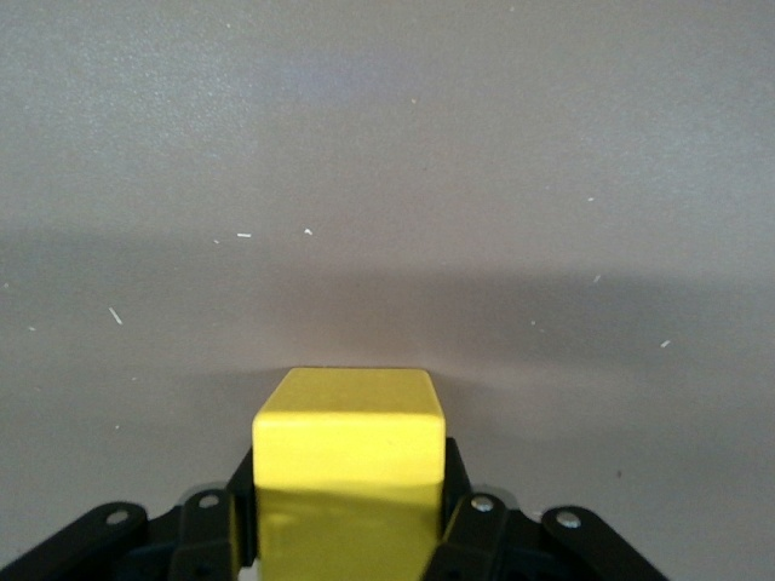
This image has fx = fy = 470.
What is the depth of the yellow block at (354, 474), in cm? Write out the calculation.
Actual span ~ 4.8 cm
Edge pixels: (254, 474), (442, 474)
Apparent span = 442 - 254 = 188 px
Depth = focal length * actual span / apparent span = 470 * 4.8 / 188 = 12.0 cm
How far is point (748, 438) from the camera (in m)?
0.171
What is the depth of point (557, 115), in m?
0.148
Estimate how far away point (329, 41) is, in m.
0.143
